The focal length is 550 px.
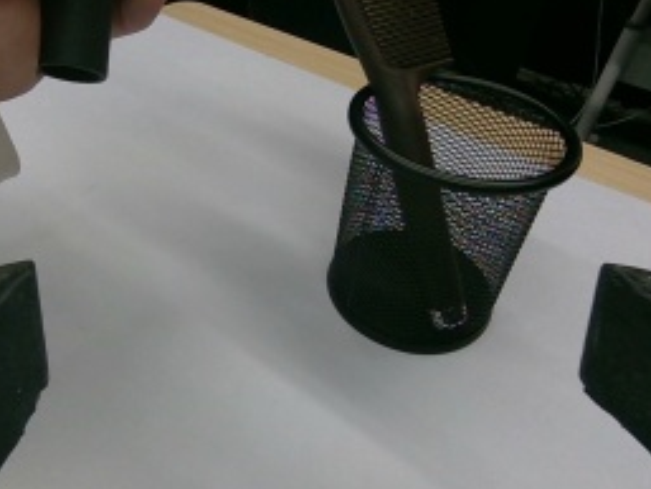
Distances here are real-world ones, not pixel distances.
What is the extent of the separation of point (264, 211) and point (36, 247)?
127 mm

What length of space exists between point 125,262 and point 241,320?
0.072 m

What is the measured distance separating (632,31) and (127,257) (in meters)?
1.511

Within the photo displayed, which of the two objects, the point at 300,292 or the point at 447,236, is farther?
the point at 300,292

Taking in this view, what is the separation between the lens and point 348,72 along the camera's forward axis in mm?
501

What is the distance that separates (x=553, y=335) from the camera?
0.278m

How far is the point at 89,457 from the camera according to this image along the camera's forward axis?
0.198m

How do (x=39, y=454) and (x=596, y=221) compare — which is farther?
(x=596, y=221)

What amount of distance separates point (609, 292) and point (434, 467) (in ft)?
0.501

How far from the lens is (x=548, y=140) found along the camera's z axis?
0.235 meters

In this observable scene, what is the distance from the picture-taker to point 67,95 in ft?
1.299

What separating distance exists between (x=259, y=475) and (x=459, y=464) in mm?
78

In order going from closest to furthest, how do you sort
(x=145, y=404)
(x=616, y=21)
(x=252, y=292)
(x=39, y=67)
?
(x=39, y=67), (x=145, y=404), (x=252, y=292), (x=616, y=21)

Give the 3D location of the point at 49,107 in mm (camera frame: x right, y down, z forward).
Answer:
(-200, -100, 379)

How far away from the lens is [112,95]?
40.2 centimetres

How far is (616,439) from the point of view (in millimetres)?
239

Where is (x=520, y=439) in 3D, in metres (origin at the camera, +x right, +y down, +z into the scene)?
(0.078, 0.079, 0.232)

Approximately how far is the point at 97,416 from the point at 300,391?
0.083 metres

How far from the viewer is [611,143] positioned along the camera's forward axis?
5.875 feet

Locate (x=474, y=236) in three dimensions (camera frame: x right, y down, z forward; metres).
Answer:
(0.055, -0.003, 0.214)

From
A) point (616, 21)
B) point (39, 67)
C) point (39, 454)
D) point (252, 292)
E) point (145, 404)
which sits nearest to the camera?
point (39, 67)

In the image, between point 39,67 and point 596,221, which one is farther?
point 596,221

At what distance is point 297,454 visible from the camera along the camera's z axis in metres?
0.212
